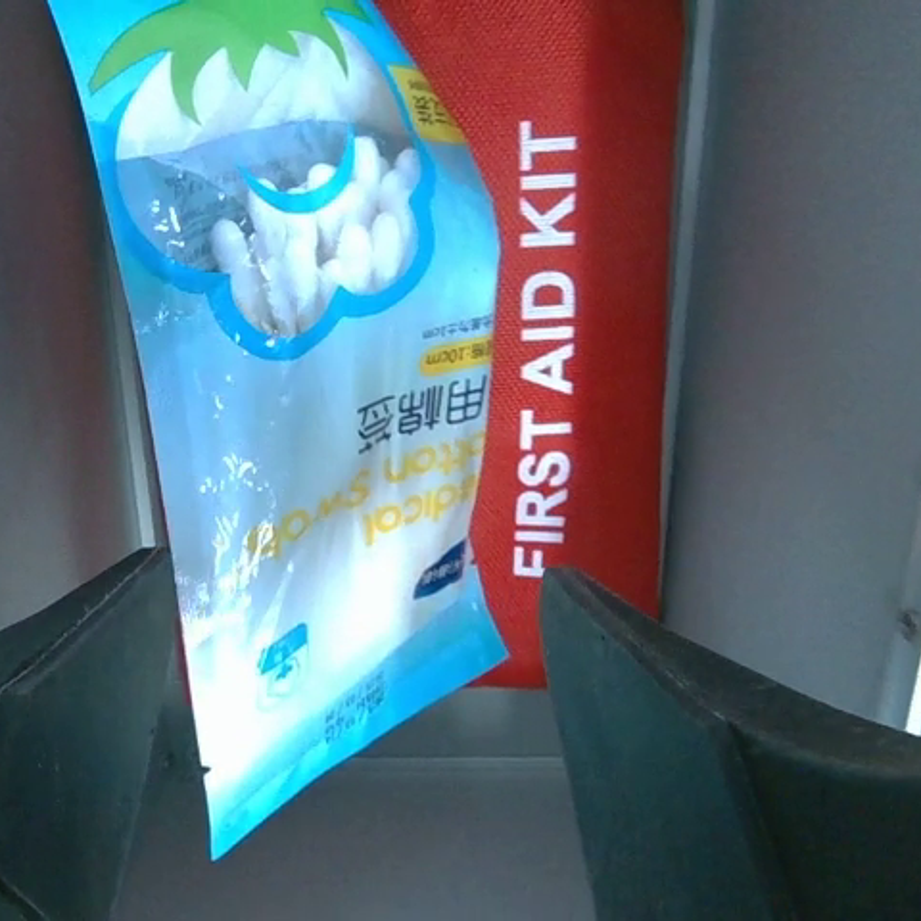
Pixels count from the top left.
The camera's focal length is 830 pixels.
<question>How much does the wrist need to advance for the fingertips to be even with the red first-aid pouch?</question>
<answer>3.9 in</answer>
